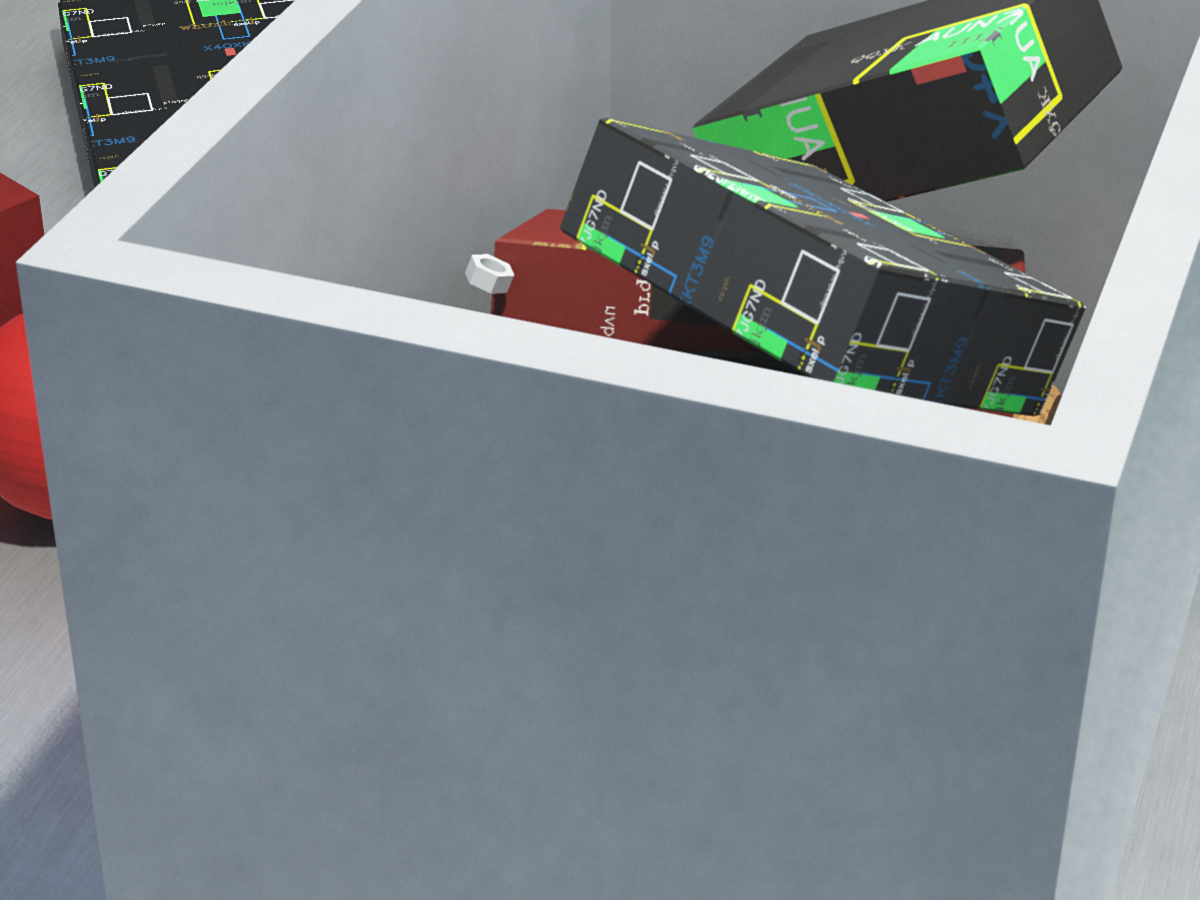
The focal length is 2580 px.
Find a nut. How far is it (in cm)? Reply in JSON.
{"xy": [489, 274], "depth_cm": 60.6}
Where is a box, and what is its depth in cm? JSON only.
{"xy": [925, 93], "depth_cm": 60.3}
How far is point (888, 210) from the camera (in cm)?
57.0
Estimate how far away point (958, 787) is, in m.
0.457
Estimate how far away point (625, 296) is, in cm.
61.2
